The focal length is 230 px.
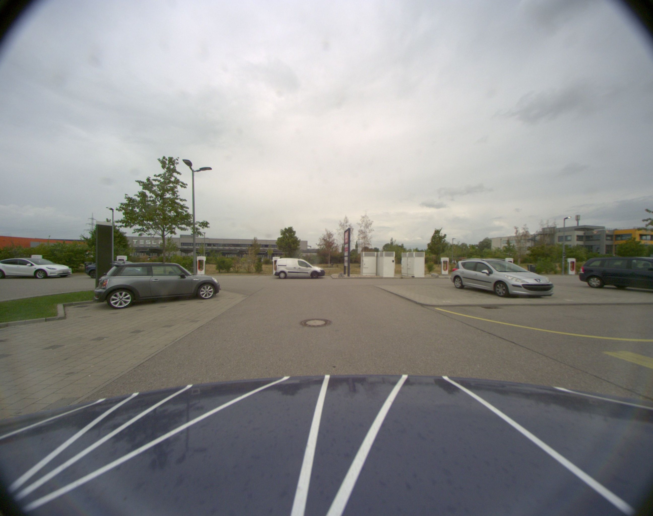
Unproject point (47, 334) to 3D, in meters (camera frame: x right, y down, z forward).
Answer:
(-6.32, 1.66, 5.18)

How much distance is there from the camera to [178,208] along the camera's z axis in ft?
35.2

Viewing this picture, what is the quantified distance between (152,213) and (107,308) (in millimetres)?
4270

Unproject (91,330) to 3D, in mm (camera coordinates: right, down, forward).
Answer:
(-5579, 1653, 5410)

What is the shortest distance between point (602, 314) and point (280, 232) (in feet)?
84.5

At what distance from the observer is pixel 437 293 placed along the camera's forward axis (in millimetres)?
10749

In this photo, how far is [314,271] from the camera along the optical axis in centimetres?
1960

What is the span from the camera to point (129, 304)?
719 cm

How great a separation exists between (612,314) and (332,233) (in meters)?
33.8

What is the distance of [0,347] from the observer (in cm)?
441

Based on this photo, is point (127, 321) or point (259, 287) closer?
point (127, 321)

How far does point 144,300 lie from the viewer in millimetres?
7466

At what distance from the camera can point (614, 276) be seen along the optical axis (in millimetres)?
11211

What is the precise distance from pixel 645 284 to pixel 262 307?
16.6 m

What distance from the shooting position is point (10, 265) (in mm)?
17999

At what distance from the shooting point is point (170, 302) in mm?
7969

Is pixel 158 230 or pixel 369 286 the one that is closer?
pixel 158 230

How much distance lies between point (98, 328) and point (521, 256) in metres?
59.5

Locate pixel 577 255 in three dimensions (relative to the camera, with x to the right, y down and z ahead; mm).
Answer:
(64736, -1441, 59452)

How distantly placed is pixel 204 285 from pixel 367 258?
1565 centimetres

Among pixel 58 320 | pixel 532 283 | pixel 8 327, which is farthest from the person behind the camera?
pixel 532 283

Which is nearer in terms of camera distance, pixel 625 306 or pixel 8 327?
pixel 8 327

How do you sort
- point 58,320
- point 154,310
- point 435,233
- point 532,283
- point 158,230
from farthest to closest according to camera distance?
point 435,233 > point 158,230 > point 532,283 > point 154,310 > point 58,320
